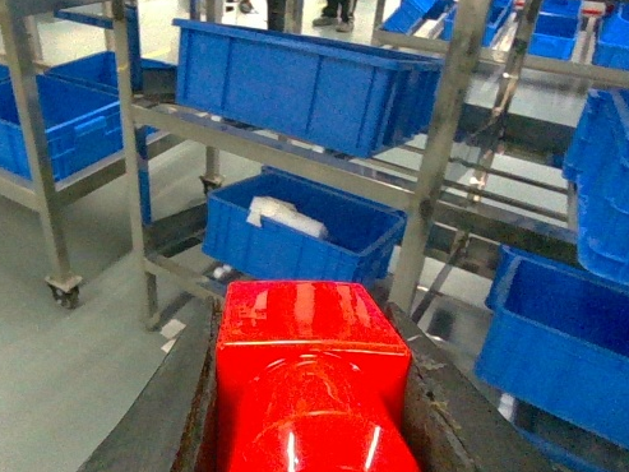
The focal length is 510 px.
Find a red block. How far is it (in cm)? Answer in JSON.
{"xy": [311, 402], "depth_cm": 6.9}
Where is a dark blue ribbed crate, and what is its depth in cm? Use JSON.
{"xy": [299, 82], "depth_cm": 93.1}
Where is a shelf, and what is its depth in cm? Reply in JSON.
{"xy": [445, 107], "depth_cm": 73.9}
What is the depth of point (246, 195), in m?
1.430
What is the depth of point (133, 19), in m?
1.031
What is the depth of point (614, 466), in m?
0.944
